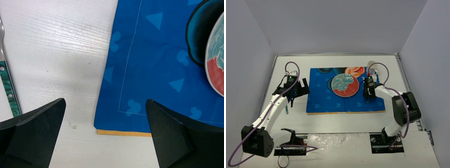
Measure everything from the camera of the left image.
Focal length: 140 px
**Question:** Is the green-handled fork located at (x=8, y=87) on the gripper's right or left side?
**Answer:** Relative to the gripper, the green-handled fork located at (x=8, y=87) is on the left.

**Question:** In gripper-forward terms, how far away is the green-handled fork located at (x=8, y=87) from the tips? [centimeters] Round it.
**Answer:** In the gripper's forward direction, the gap from the tips to the green-handled fork located at (x=8, y=87) measures 6 centimeters.

